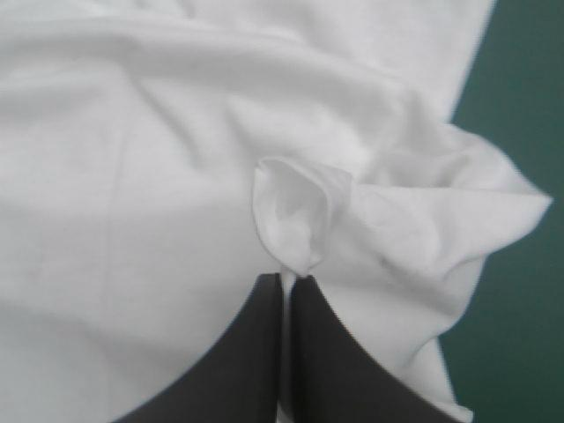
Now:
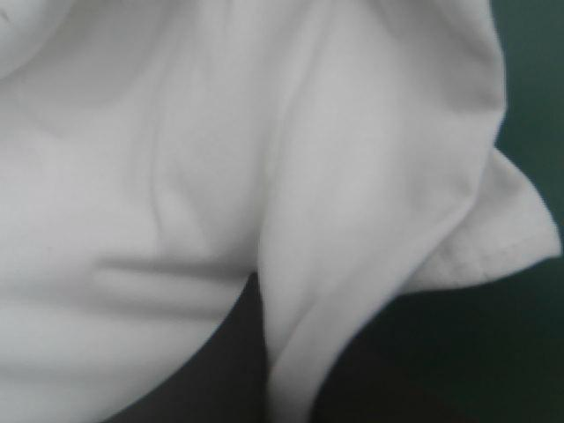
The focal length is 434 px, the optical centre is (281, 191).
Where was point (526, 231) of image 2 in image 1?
out of view
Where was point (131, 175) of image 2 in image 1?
out of view
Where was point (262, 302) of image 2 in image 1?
on the gripper
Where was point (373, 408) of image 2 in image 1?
on the gripper
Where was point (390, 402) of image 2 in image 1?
on the gripper
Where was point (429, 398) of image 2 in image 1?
on the gripper
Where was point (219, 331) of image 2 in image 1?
on the gripper
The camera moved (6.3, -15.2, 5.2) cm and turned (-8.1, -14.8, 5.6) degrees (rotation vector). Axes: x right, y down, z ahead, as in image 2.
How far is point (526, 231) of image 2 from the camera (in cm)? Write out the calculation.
Match in image 1: out of view, so can't triangulate
Depth by eye ≈ 10.4 cm
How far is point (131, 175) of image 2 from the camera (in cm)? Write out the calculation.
Match in image 1: out of view, so can't triangulate
Depth by eye ≈ 13.4 cm
